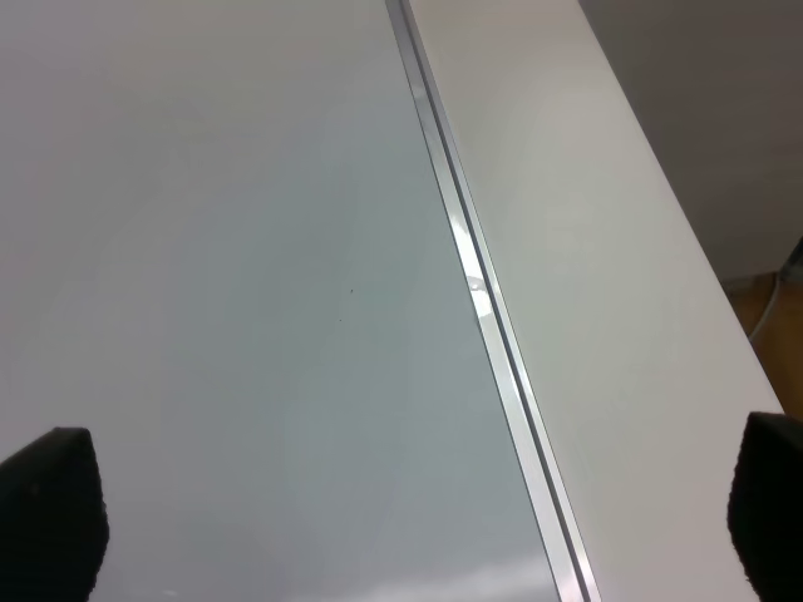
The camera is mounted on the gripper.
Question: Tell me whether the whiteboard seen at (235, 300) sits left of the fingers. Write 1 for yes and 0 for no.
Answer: 1

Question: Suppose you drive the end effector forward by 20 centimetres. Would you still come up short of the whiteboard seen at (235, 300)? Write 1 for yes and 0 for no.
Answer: 1

